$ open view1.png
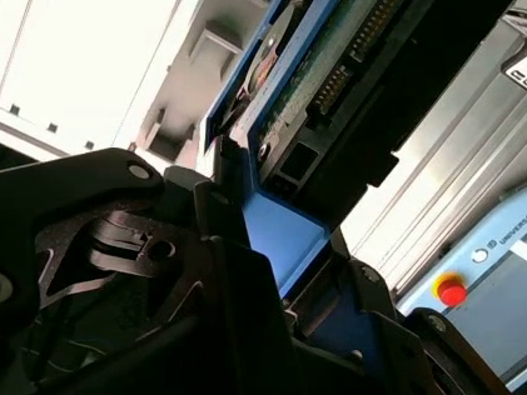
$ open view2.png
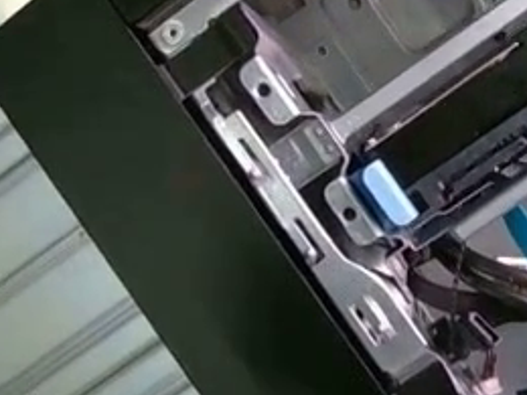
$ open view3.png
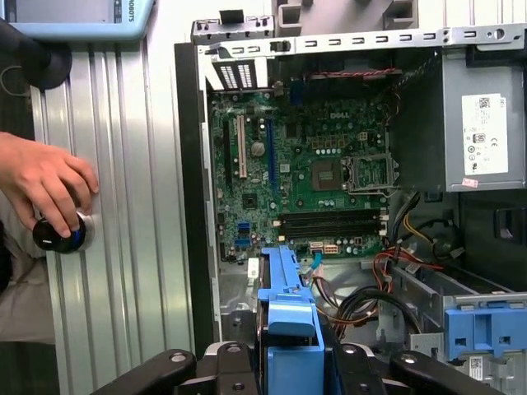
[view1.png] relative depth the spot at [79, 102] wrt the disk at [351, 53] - 14.0 in.
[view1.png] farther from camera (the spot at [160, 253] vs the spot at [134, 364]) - The spot at [160, 253].
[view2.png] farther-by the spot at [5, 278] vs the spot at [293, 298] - 7.8 in.
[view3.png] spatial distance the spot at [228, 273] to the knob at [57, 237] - 9.4 in.
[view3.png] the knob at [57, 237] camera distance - 17.3 in.
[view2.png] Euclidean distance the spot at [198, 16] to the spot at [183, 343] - 2.9 in.
